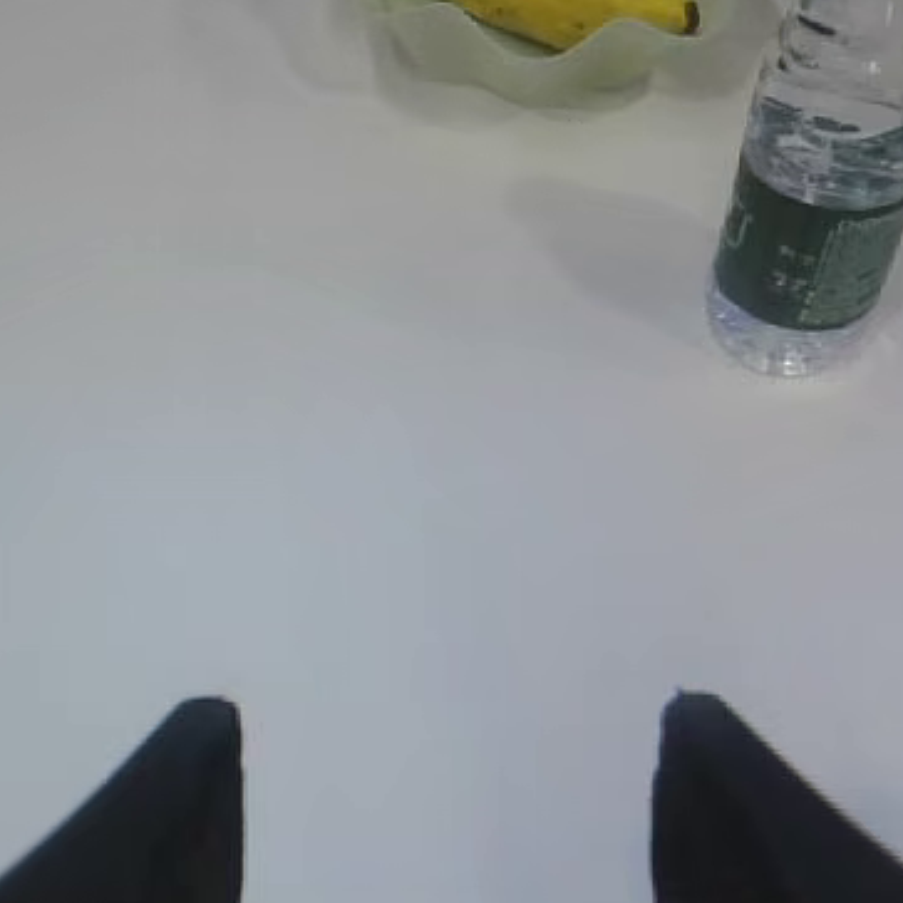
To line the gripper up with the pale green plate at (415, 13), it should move 0.9 centimetres left and 6.5 centimetres up.
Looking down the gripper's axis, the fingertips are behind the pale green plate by 44.5 centimetres.
